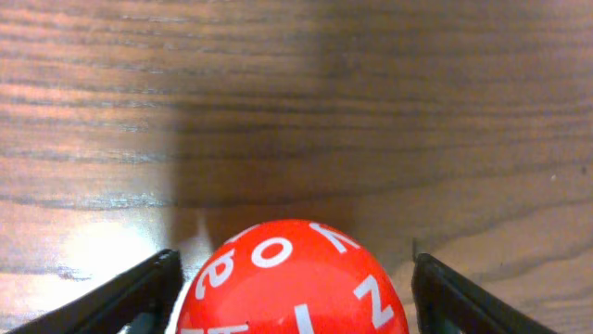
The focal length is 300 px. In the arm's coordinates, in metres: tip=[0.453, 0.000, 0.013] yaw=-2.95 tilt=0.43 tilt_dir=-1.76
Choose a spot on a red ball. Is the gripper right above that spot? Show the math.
Red ball: at (291, 279)
Where the gripper would land: (293, 276)
Offset right in the image ≈ -0.005 m
Offset up in the image ≈ 0.010 m
Image right, in the arm's axes = (cos(yaw), sin(yaw)) = (cos(-2.95), sin(-2.95)) = (-0.982, -0.190)
Image up, in the arm's axes = (-sin(yaw), cos(yaw)) = (0.190, -0.982)
Move = offset right · image right + offset up · image up = -0.005 · (-0.982, -0.190) + 0.010 · (0.190, -0.982) = (0.007, -0.009) m
New position = tip + move = (0.453, 0.000) + (0.007, -0.009) = (0.460, -0.009) m
Distance to move = √(0.007² + (-0.009)²) = 0.011 m
Lined up (within 0.02 m)? 0.011 < 0.02, so yes
